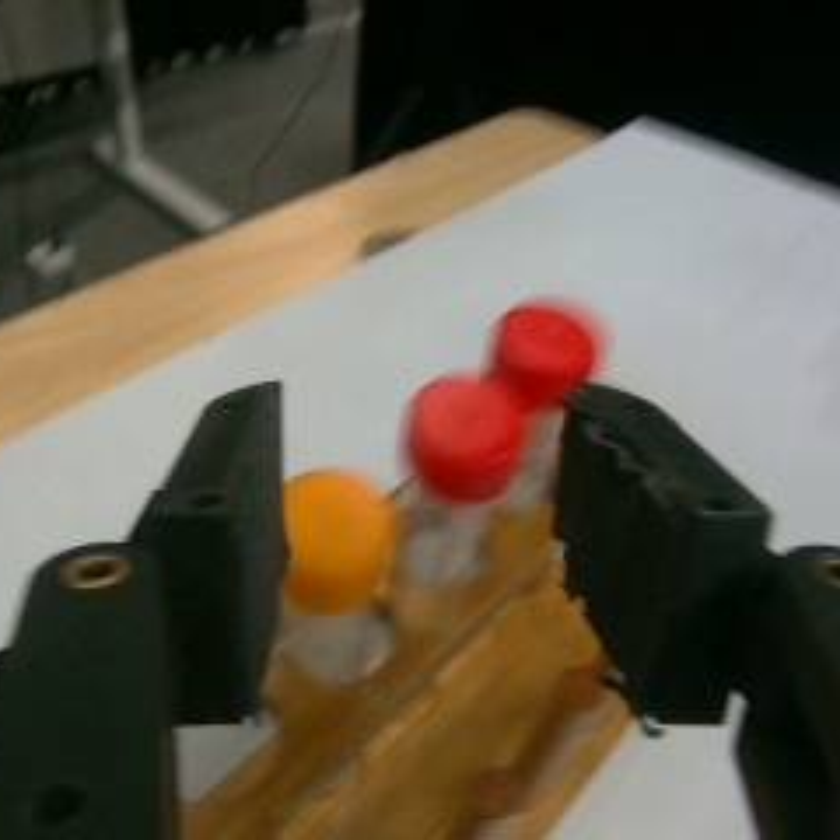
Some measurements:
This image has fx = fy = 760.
Determine the physical width of the red cap @ (463, 414). -> 0.7 inches.
